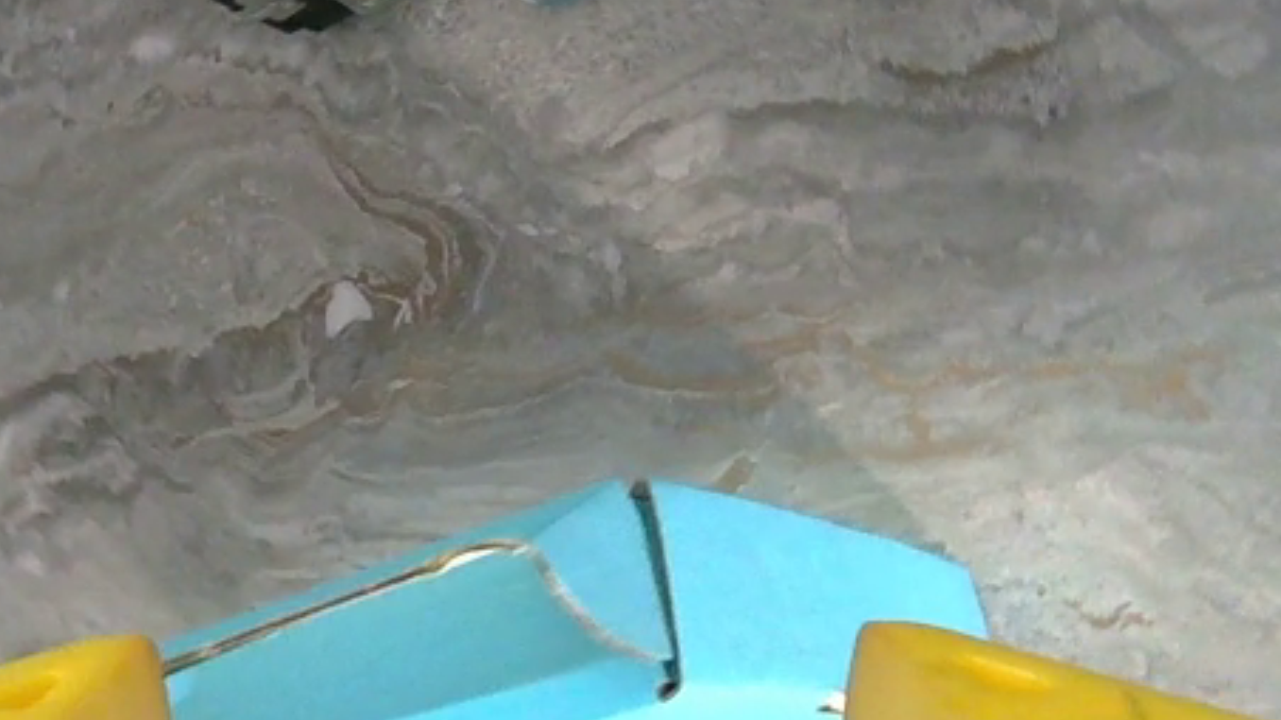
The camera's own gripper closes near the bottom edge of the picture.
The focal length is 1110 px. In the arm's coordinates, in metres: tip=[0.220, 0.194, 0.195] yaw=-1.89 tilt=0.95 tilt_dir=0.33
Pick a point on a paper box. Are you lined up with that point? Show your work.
Paper box: at (777, 591)
Where the gripper would land, going straight down: (1076, 605)
Offset right in the picture ≈ -0.015 m
Offset up in the picture ≈ 0.005 m
Picture right, in the arm's axes = (cos(yaw), sin(yaw)) = (cos(-1.89), sin(-1.89)) = (-0.314, -0.949)
Picture up, in the arm's axes = (-sin(yaw), cos(yaw)) = (0.949, -0.314)
Move = offset right * picture right + offset up * picture up = -0.015 * (-0.314, -0.949) + 0.005 * (0.949, -0.314) = (0.009, 0.013) m
Target = tip + move = (0.220, 0.194) + (0.009, 0.013) = (0.229, 0.207) m
Length of the move = sqrt(0.009^2 + 0.013^2) = 0.016 m
Lined up (within 0.02 m)? 0.016 < 0.02, so yes
